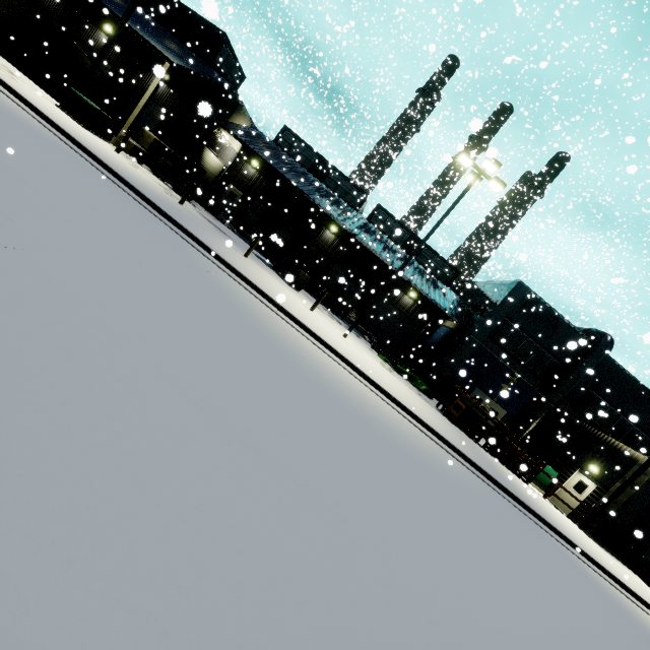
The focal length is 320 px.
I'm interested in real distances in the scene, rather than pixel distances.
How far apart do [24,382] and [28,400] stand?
0.62 feet

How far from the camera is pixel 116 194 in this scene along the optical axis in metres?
9.38

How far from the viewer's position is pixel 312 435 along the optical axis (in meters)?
4.97

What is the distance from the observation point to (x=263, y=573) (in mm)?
2418

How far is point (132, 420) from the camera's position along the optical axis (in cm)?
278

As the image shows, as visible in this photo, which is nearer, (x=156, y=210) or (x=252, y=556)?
(x=252, y=556)

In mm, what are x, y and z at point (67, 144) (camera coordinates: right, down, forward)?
(-8238, -5768, 10398)

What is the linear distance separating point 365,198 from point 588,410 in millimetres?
25840

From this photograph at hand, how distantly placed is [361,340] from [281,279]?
6771 mm

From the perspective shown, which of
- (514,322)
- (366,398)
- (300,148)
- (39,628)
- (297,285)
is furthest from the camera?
(300,148)

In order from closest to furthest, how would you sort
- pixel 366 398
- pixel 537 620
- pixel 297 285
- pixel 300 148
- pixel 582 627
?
1. pixel 537 620
2. pixel 582 627
3. pixel 366 398
4. pixel 297 285
5. pixel 300 148

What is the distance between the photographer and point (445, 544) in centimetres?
494

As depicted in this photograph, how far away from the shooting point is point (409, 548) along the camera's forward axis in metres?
4.13

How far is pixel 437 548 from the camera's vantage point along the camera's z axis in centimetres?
464

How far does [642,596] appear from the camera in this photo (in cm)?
1185

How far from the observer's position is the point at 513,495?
1155cm

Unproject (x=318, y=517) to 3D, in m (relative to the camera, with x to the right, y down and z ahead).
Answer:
(-0.07, 2.02, 3.41)

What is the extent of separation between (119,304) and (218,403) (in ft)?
6.29

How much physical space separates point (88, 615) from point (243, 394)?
9.82ft

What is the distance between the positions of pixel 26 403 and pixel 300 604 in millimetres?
2434

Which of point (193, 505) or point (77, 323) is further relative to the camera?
point (77, 323)

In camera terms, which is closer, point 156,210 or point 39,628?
point 39,628

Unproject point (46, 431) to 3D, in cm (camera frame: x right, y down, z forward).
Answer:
(-188, 72, 219)
